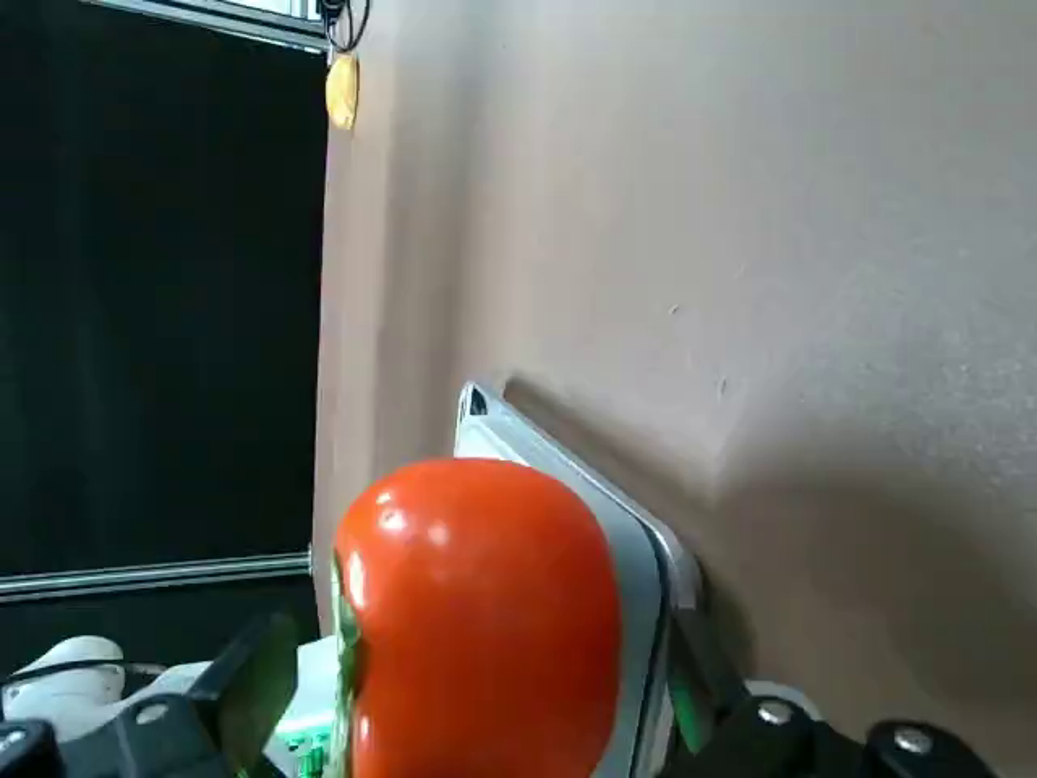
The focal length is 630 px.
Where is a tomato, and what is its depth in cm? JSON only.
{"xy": [480, 592], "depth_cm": 12.7}
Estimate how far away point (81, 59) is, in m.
1.044
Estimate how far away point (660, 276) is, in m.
0.207
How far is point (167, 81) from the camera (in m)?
1.100
